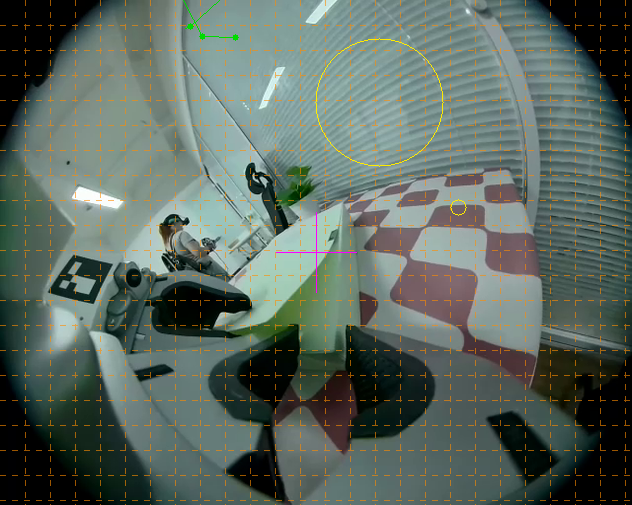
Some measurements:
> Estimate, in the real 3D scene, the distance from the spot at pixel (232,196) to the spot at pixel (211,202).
43.7 in
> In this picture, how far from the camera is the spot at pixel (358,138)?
15.8 in
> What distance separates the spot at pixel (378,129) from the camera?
13.4 in
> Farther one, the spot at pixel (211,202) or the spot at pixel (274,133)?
The spot at pixel (211,202)
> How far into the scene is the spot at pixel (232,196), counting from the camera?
96.4 in
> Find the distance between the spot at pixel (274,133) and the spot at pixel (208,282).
31.2 in
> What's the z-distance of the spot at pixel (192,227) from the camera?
114.0 in
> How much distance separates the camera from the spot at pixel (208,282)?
5.7 in
